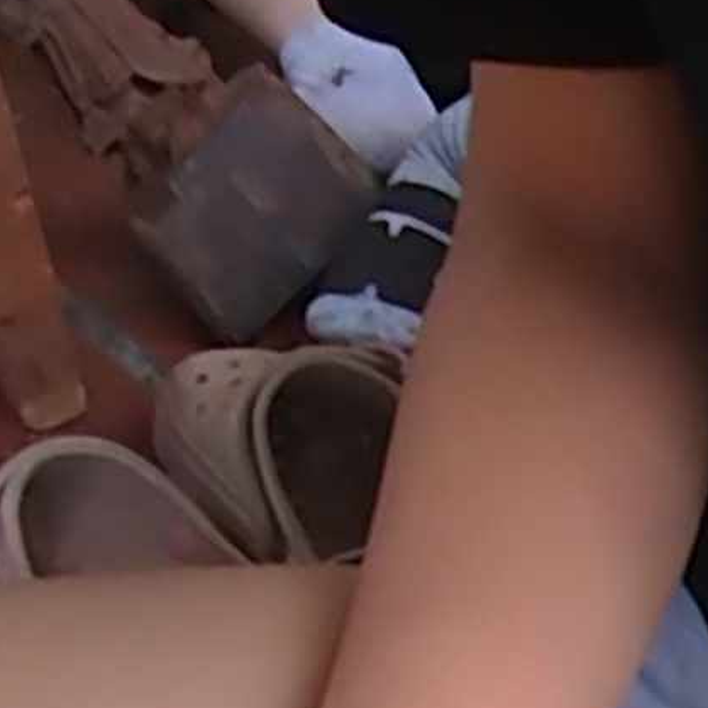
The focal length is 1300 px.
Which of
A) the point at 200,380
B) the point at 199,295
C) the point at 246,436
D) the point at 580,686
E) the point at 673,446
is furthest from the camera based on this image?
the point at 199,295

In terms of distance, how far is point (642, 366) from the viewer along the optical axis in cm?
30.3

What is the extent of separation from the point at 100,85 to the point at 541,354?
543 millimetres

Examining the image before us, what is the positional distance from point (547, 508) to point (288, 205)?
1.730 feet

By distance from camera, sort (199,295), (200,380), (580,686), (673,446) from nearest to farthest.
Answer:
(580,686), (673,446), (200,380), (199,295)

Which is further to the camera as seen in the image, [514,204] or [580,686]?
[514,204]

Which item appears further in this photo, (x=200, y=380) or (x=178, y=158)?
(x=178, y=158)

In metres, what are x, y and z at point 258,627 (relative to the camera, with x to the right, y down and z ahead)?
(-0.022, 0.062, 0.294)

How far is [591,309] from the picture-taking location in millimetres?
309

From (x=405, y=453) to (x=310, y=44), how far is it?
27.50 inches

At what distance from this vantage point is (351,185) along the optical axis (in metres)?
0.807

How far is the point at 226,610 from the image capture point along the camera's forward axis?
0.304 m

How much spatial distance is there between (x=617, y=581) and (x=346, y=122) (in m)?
0.700

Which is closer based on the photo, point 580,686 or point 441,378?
point 580,686

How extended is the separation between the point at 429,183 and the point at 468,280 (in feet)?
1.622

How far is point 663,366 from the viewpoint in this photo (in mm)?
302

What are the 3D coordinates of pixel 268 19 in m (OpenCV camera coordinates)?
(-0.071, -0.278, 1.094)

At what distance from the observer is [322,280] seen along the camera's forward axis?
783 mm

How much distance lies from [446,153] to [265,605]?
0.537 m

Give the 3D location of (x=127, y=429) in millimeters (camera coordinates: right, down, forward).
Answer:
(-128, 43, 742)

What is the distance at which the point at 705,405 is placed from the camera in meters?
0.300

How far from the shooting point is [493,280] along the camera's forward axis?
32.2 cm

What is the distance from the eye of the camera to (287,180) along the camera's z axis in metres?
0.794
